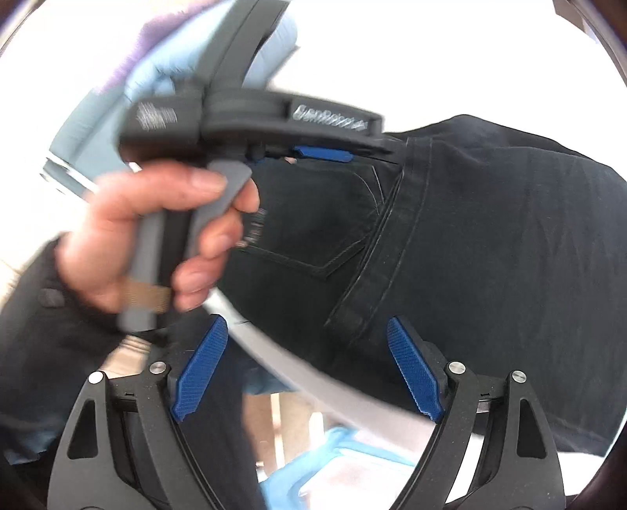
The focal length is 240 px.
Depth estimate for the spot at 414,115, please.
26.6 centimeters
Give the 3D distance separating the spot at 414,115 and the spot at 395,129.
3.9 centimeters
How much further from the camera does the spot at 363,95 appear to be than the spot at 484,180?
21.0 centimeters
